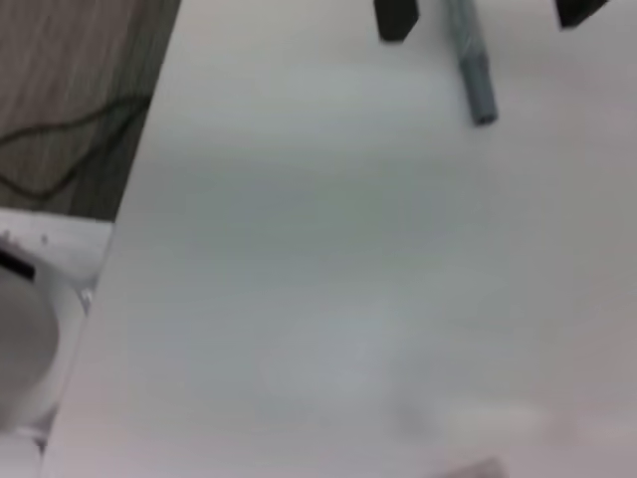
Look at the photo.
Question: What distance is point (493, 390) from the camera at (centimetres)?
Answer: Around 25.2cm

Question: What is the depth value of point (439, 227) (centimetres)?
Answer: Around 27.8cm

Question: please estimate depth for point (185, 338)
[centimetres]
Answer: Around 27.0cm

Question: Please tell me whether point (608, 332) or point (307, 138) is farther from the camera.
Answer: Point (307, 138)

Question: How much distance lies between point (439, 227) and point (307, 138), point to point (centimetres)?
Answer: Around 7.9cm

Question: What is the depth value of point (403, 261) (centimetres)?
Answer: Around 27.4cm

